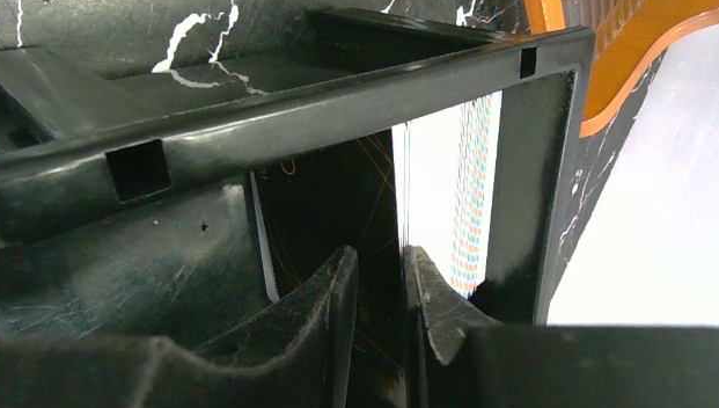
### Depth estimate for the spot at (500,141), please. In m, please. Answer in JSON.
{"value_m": 0.151}

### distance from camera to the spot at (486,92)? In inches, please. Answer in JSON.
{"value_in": 4.5}

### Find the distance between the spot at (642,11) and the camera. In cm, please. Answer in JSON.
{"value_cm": 27.5}

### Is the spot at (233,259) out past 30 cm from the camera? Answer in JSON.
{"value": false}

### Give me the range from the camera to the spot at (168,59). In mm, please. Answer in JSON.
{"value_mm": 141}

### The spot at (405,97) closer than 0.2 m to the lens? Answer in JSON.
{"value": true}

